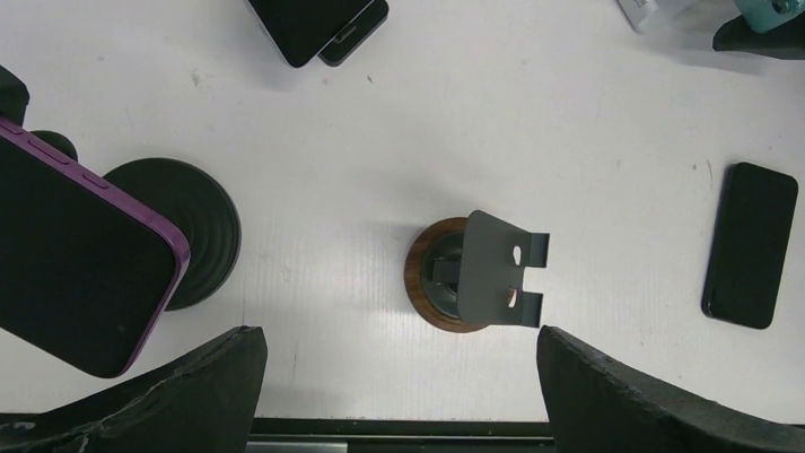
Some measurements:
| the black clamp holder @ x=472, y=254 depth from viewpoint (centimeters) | 28 |
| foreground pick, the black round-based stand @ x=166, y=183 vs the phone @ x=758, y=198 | black round-based stand |
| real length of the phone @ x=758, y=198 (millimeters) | 146 |
